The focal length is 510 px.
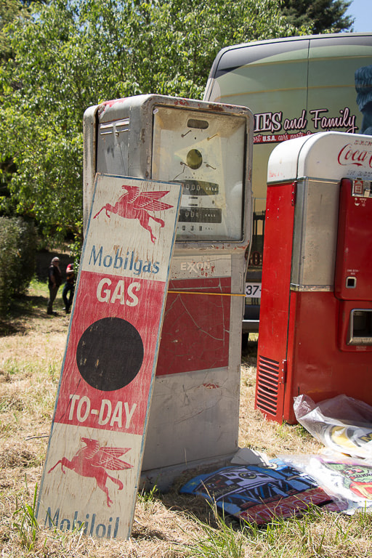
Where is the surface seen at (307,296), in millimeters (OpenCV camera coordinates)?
(980, 143, 4078)

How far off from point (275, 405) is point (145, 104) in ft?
8.83

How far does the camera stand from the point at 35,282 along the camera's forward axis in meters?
15.4

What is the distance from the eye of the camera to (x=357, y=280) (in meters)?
4.09

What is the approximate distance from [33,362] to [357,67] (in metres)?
4.88

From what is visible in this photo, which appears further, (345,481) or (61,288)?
(61,288)

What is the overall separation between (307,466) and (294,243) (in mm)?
1705

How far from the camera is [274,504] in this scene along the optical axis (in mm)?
2730

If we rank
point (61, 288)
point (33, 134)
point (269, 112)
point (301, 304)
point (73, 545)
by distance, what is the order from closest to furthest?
point (73, 545) → point (301, 304) → point (269, 112) → point (33, 134) → point (61, 288)

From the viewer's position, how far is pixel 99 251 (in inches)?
101

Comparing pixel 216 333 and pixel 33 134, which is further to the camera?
pixel 33 134

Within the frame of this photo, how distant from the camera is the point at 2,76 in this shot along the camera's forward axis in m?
10.0

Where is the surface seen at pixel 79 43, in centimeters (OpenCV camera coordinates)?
(-199, -440, 945)

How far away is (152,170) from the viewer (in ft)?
9.41

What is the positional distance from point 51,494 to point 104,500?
0.25 m

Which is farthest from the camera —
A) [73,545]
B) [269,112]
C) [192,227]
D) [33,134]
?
[33,134]

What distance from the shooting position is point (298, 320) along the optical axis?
407 centimetres

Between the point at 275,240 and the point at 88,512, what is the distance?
108 inches

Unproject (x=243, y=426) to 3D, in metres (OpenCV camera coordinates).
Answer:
(0.47, 1.20, 4.14)

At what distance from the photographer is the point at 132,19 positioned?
9.43m

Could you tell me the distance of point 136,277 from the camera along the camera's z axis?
255cm

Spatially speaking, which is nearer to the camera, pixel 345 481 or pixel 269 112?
pixel 345 481

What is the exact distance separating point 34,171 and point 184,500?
323 inches
